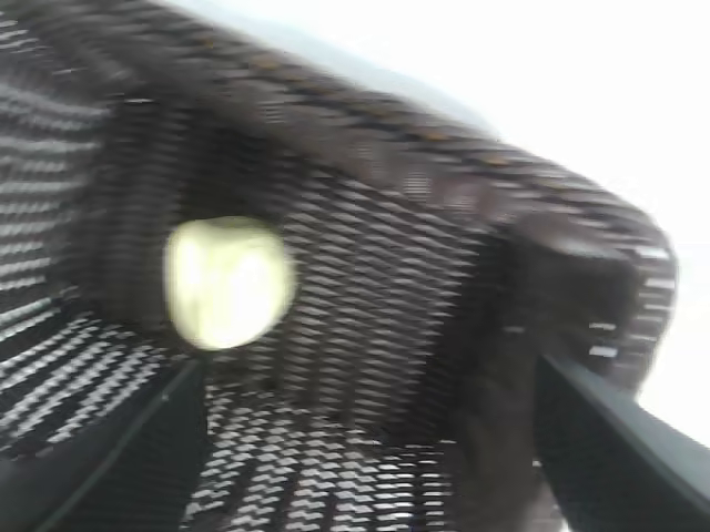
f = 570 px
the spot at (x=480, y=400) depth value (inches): 11.2
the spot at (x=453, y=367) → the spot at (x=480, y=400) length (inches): 0.8
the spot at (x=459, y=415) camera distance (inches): 11.4
